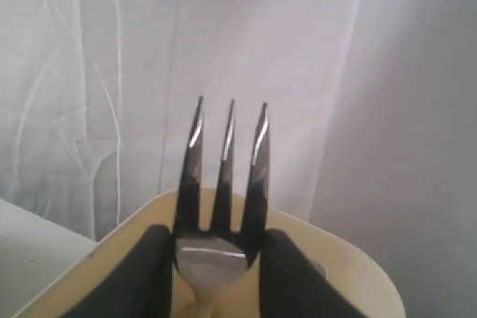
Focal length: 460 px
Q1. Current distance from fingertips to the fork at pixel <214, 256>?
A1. About 9 mm

